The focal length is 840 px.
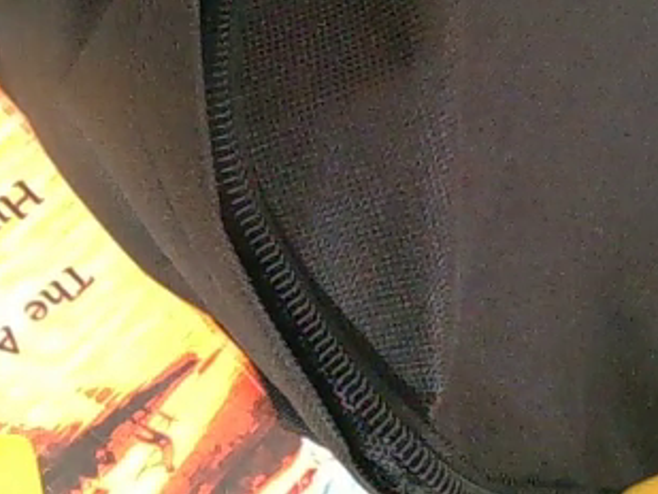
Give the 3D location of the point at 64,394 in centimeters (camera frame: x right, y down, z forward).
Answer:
(-6.5, 3.6, 21.3)

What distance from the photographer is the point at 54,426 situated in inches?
8.43

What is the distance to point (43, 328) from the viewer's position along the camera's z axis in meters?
0.206

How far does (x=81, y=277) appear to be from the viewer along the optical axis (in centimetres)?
20.8

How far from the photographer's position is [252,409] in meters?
0.246

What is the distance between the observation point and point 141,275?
0.216 m

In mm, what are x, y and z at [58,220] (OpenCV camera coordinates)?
(-64, -7, 201)

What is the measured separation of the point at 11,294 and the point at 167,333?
4.2cm

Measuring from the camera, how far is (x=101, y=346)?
0.216m

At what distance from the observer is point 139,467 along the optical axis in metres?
0.230

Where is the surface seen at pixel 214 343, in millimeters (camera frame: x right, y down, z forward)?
(-31, 26, 234)

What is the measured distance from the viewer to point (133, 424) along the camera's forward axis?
0.226 meters

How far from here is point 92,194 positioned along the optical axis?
0.200 m
